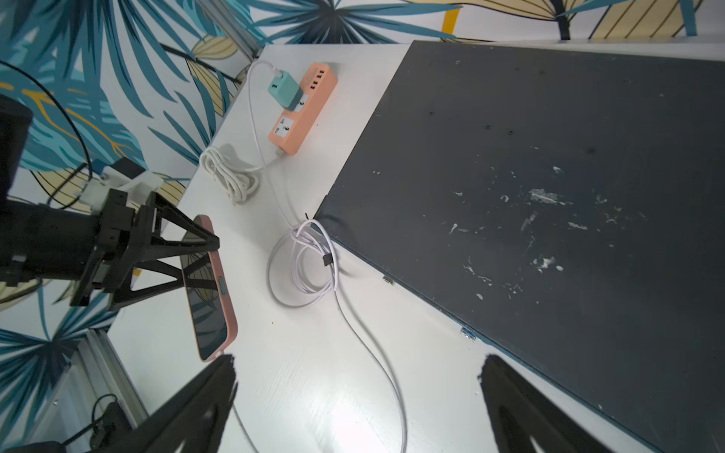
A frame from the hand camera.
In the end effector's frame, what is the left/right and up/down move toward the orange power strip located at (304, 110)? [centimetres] It's 9.4 centimetres left and 5.5 centimetres up in the gripper's frame.
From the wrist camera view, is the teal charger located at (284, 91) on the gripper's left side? Yes
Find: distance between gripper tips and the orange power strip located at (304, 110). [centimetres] About 42.4 centimetres.
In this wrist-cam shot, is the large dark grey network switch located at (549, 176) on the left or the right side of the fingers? Looks like right.
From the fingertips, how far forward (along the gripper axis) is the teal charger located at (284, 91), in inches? Around 15.8 inches forward.
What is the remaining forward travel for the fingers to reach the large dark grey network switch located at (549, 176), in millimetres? It's 172 millimetres.
